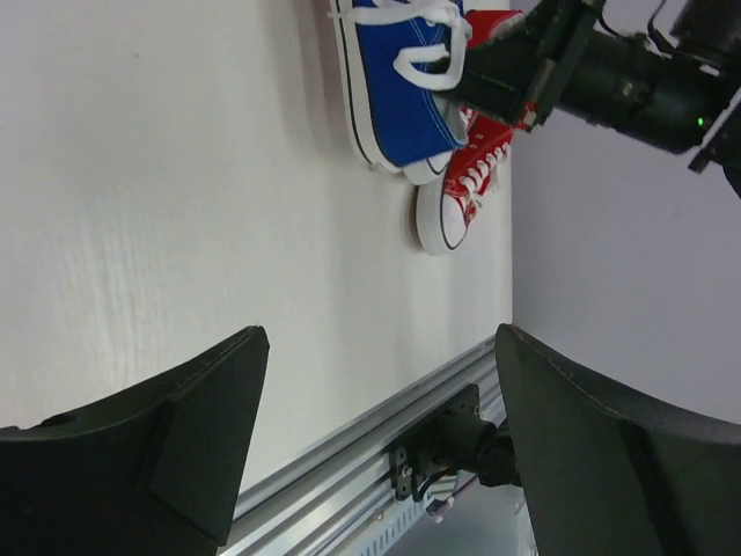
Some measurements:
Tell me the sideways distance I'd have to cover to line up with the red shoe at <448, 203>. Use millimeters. 72 millimeters to the right
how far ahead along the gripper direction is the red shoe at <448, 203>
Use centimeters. 28.7 centimeters
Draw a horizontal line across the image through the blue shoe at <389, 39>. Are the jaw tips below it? yes
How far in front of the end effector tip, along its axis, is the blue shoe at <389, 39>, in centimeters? 24.4 centimeters
